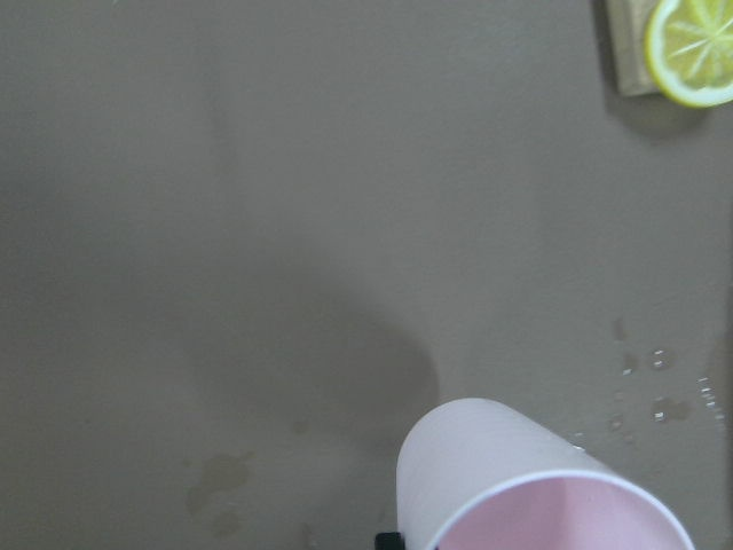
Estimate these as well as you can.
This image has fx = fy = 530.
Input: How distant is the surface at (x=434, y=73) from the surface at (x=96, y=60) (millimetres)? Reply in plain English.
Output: Straight-line distance, the surface at (x=96, y=60) to the surface at (x=434, y=73): 150 millimetres.
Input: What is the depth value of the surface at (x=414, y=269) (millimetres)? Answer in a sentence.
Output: Relative to the camera, the surface at (x=414, y=269) sits at a depth of 250 millimetres.
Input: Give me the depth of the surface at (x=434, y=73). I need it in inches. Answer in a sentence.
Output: The distance between the lens and the surface at (x=434, y=73) is 9.8 inches.
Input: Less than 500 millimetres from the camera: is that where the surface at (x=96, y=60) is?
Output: Yep.
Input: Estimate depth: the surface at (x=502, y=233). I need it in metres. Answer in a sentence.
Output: The surface at (x=502, y=233) is at a depth of 0.254 metres.
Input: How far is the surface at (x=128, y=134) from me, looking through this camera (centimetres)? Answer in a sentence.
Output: The surface at (x=128, y=134) has a depth from the camera of 23.3 centimetres.
